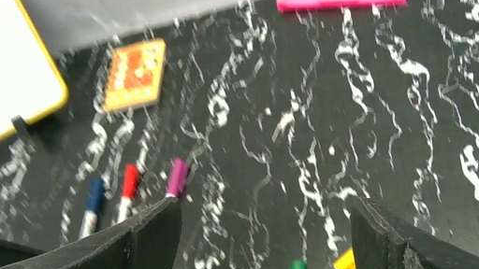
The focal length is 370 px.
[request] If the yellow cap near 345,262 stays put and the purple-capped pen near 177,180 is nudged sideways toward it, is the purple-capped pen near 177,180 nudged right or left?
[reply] right
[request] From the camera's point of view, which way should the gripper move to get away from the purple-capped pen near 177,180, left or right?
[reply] right
